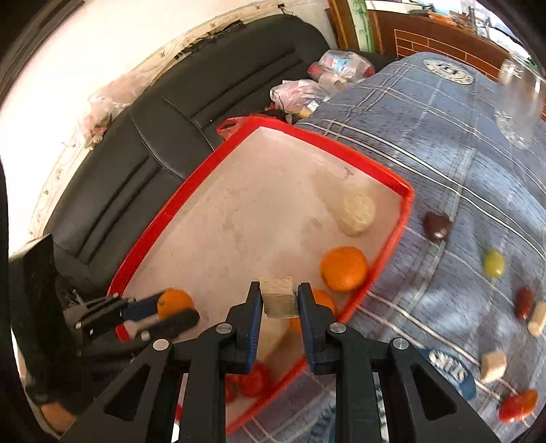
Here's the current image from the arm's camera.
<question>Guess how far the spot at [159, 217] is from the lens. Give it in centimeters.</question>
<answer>20.8cm.</answer>
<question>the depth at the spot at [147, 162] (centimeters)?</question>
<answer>67.1cm.</answer>
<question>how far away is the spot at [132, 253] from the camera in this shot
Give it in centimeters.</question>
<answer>19.9cm.</answer>
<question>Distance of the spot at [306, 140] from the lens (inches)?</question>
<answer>8.2in.</answer>
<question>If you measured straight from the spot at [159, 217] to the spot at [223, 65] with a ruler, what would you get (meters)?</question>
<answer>0.807m.</answer>
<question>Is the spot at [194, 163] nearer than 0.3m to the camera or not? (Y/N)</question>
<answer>N.</answer>
